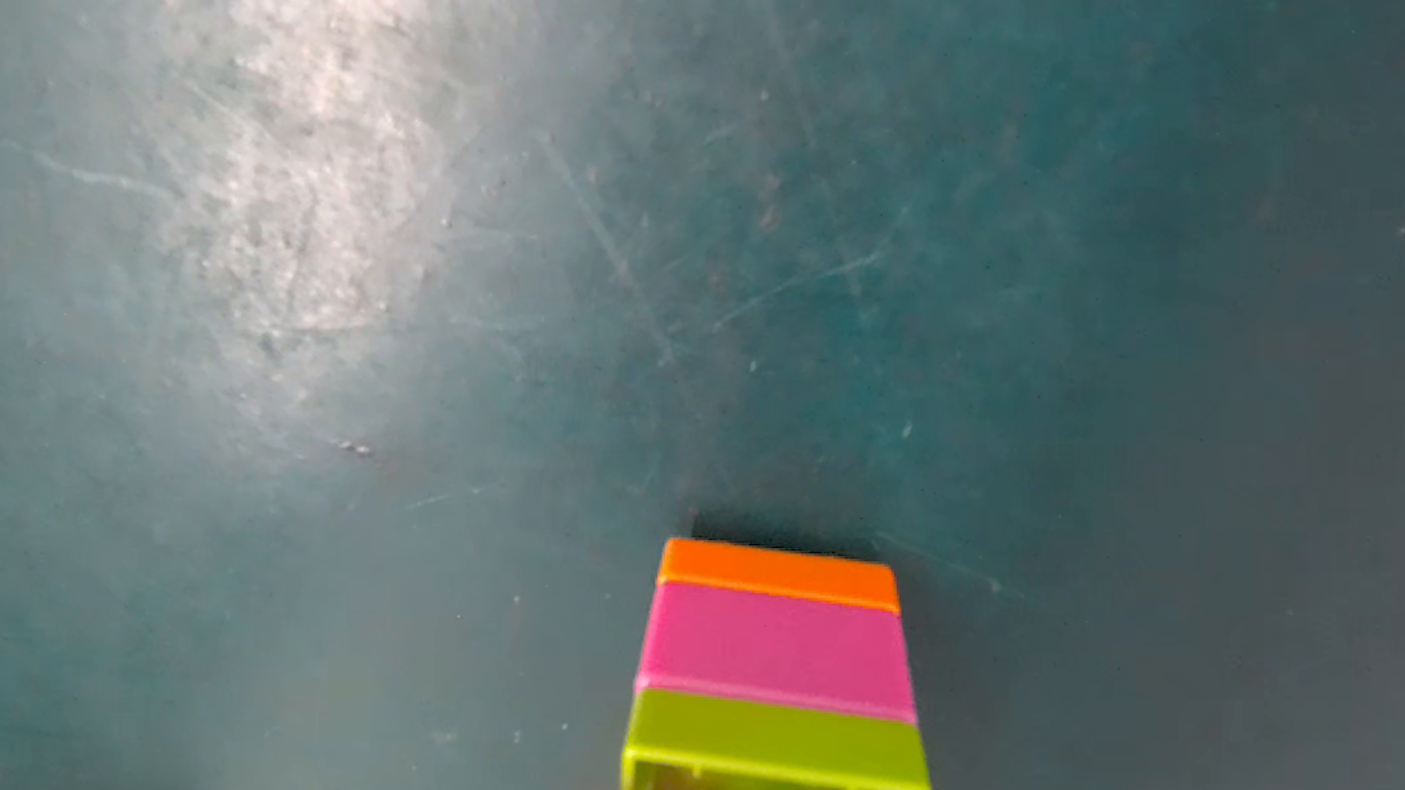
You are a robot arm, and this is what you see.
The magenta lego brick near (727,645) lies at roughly 113 mm from the camera.
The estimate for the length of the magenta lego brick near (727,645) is 33 mm.
